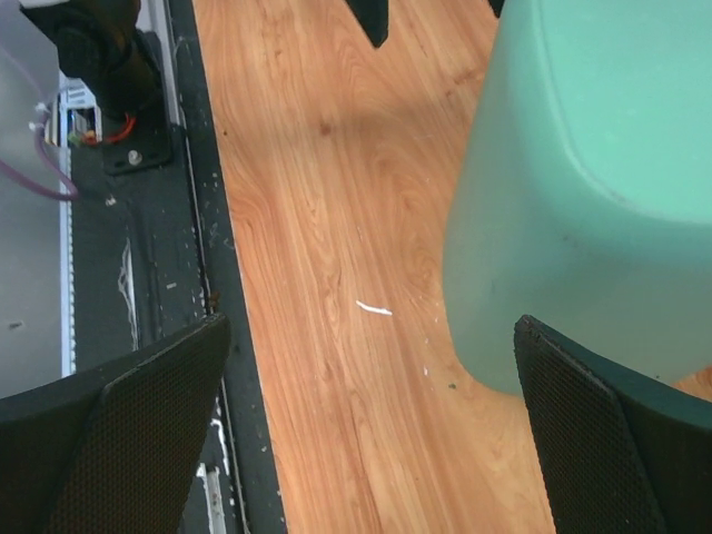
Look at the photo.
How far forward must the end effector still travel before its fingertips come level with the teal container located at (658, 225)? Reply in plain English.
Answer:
About 39 millimetres.
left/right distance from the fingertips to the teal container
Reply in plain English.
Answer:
I'd say 102 millimetres right.
